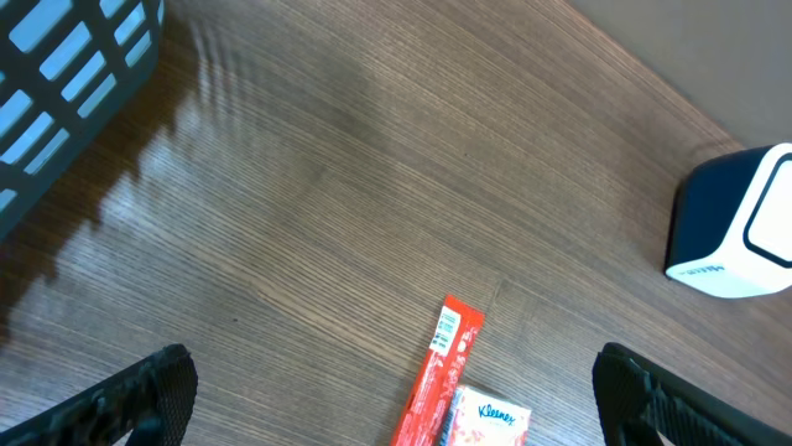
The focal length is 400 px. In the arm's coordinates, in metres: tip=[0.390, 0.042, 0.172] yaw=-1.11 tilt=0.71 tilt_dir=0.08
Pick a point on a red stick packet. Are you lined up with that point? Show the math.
Red stick packet: pixel (460, 322)
Going straight down, the gripper lands at: (310, 324)
Offset right in the image: about 0.111 m
Offset up in the image: about 0.002 m
Image right, in the arm's axes = (cos(yaw), sin(yaw)) = (cos(-1.11), sin(-1.11)) = (0.445, -0.896)
Image up, in the arm's axes = (-sin(yaw), cos(yaw)) = (0.896, 0.445)
Move = offset right * image right + offset up * image up = 0.111 * (0.445, -0.896) + 0.002 * (0.896, 0.445) = (0.051, -0.099) m
Target = tip + move = (0.390, 0.042) + (0.051, -0.099) = (0.441, -0.057) m
Distance to move = sqrt(0.051^2 + (-0.099)^2) = 0.111 m
Lined up (within 0.02 m)? 0.111 >= 0.02, so no
